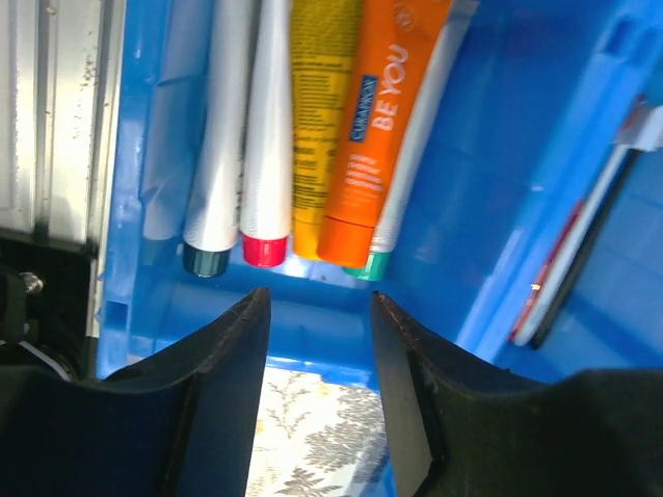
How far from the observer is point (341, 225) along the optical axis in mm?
204

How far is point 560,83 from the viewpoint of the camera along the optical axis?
142 millimetres

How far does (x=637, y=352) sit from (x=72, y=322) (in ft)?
1.19

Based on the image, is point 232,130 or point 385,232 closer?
point 232,130

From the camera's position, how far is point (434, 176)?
0.720 ft

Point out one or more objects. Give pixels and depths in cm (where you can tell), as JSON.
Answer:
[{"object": "dark cap", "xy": [207, 261], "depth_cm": 22.6}, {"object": "blue bin", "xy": [498, 155], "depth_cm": 16.9}, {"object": "green cap", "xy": [372, 266]}, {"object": "red cap", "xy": [265, 252], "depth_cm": 23.0}, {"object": "yellow toothpaste", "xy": [319, 114], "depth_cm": 20.9}, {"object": "orange tube", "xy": [382, 124], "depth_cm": 19.6}]

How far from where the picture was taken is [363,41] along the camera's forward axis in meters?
0.19

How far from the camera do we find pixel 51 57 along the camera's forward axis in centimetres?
20.8

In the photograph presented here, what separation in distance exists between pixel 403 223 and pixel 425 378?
0.18 m

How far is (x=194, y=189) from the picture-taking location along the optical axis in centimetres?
21.3

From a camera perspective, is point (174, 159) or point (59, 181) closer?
point (174, 159)

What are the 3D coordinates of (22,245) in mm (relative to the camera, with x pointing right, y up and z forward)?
(-189, 2, 242)

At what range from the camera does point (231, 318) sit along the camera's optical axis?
0.11 m

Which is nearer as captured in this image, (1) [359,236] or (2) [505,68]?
(2) [505,68]

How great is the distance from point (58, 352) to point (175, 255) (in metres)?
0.12

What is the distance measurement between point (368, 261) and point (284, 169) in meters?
0.07

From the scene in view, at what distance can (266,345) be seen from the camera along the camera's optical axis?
0.447ft

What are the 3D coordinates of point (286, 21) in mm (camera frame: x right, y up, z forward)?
(-20, 101, 181)
